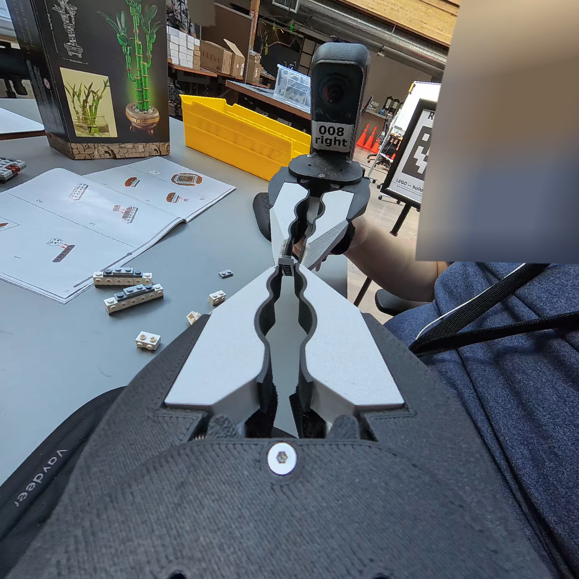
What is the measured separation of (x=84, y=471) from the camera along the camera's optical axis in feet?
0.170

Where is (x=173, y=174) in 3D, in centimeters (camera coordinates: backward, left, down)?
(-47.2, 22.6, -22.4)

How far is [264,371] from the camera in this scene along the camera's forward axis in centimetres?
7.3

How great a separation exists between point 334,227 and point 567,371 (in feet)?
0.580

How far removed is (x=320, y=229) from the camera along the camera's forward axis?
0.182 m

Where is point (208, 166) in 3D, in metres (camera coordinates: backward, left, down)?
(-0.564, 0.187, -0.286)

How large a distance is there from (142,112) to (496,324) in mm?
620

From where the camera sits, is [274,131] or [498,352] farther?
[274,131]

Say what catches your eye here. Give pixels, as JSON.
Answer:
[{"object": "plate", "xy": [286, 268]}]

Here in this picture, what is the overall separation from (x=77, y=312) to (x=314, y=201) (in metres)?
0.237

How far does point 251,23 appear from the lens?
3874 millimetres

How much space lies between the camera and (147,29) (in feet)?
1.289

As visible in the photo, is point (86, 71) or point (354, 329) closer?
point (354, 329)

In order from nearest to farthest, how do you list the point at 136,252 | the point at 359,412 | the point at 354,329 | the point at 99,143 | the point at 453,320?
the point at 359,412 → the point at 354,329 → the point at 453,320 → the point at 136,252 → the point at 99,143

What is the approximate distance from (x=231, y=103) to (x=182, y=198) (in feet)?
15.538

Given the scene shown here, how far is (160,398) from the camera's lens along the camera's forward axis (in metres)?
0.066

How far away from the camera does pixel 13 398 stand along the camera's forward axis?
0.510 ft

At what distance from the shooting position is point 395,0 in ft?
16.374
